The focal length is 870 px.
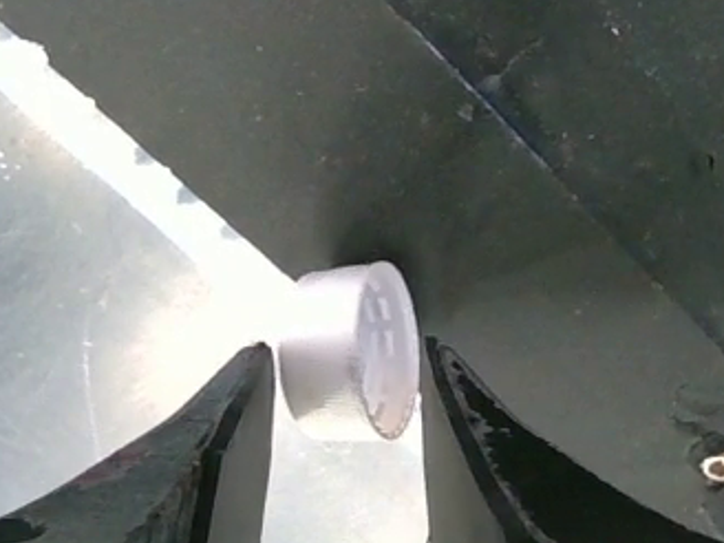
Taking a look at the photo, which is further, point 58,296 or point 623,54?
point 58,296

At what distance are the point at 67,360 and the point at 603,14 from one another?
0.14 metres

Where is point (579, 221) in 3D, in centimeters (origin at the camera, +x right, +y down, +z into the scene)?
(3.7, -0.9, 14.8)

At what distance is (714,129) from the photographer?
0.14m

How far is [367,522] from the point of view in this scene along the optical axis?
0.21 meters

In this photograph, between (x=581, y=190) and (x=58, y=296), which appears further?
(x=58, y=296)

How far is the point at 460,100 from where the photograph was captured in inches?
5.49

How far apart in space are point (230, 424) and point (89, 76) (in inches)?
3.06

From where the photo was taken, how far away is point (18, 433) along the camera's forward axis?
0.701 ft

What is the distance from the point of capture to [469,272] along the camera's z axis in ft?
0.52

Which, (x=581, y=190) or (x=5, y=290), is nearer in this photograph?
(x=581, y=190)

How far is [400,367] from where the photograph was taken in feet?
0.50

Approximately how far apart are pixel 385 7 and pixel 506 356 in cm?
7.0

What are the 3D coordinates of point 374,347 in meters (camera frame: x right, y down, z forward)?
(0.002, 0.012, 0.144)

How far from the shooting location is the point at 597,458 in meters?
0.18

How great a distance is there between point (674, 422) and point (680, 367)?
0.53 inches

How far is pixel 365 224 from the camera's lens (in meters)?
0.16

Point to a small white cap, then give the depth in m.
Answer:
(352, 347), 0.137 m
